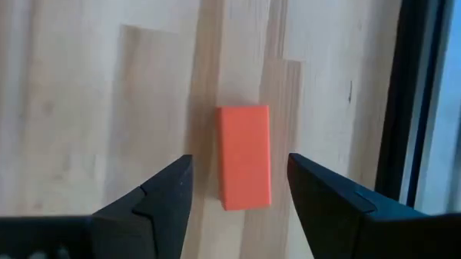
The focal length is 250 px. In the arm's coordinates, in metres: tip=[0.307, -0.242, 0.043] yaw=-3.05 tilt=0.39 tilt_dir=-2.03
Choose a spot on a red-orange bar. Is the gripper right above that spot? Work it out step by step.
Red-orange bar: pixel (243, 121)
Going straight down, the gripper lands at: (226, 152)
Offset right in the picture ≈ 0.010 m
Offset up in the picture ≈ 0.018 m
Picture right, in the arm's axes = (cos(yaw), sin(yaw)) = (cos(-3.05), sin(-3.05)) = (-0.996, -0.091)
Picture up, in the arm's axes = (-sin(yaw), cos(yaw)) = (0.091, -0.996)
Move = offset right × picture right + offset up × picture up = 0.010 × (-0.996, -0.091) + 0.018 × (0.091, -0.996) = (-0.008, -0.019) m
New position = tip + move = (0.307, -0.242) + (-0.008, -0.019) = (0.299, -0.261) m
Length of the move = √((-0.008)² + (-0.019)²) = 0.021 m
Lined up (within 0.02 m)? 0.021 ≥ 0.02, so no
